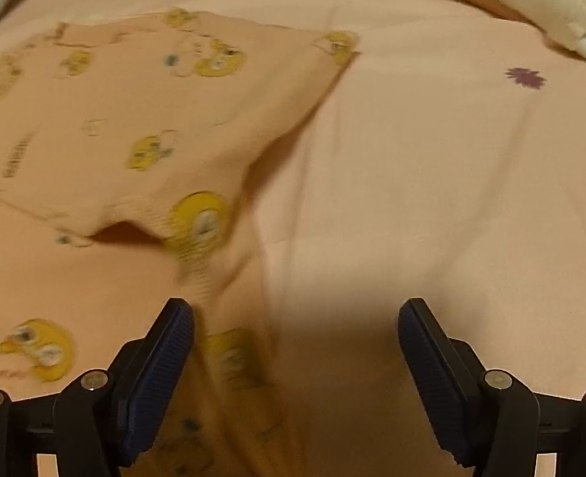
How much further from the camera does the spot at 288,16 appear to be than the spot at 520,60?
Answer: Roughly 2.9 cm
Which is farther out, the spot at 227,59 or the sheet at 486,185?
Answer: The spot at 227,59
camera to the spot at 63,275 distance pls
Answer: Roughly 13.5 cm
